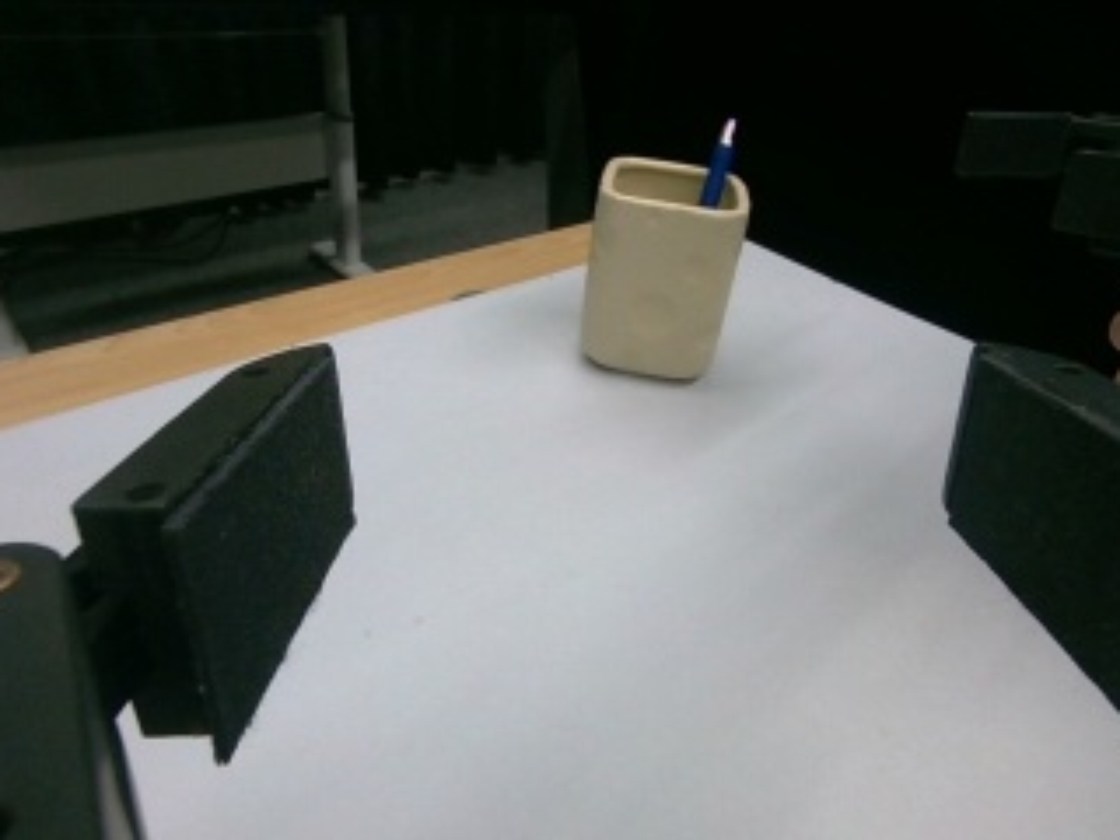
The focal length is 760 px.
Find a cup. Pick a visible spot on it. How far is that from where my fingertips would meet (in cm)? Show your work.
Where the fingertips would meet: pixel (628, 387), depth ≈ 10.8 cm
Cup: pixel (663, 239), depth ≈ 40.0 cm
Ahead = object depth − fingertip depth = 40.0 − 10.8 = 29.2 cm
Right of the fingertips ≈ 3.1 cm
Down from the fingertips ≈ -9.1 cm
Distance = √(ahead² + right² + down²) = √(29.2² + 3.1² + (-9.1)²) = 30.7 cm
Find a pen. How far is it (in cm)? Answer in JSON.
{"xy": [712, 197], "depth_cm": 43.0}
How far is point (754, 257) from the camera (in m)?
0.63
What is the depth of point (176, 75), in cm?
181.8
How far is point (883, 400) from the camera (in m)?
0.46
